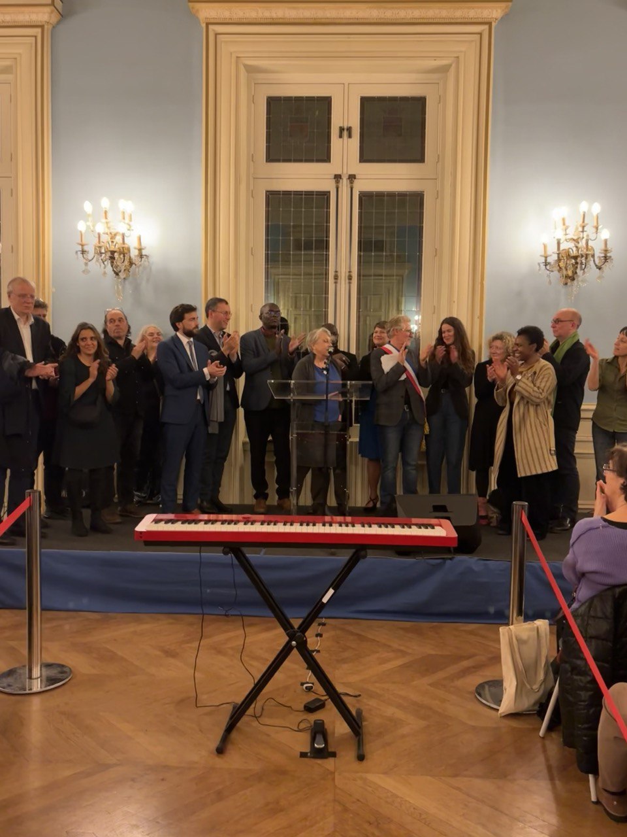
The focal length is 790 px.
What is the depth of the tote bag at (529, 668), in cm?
322.7
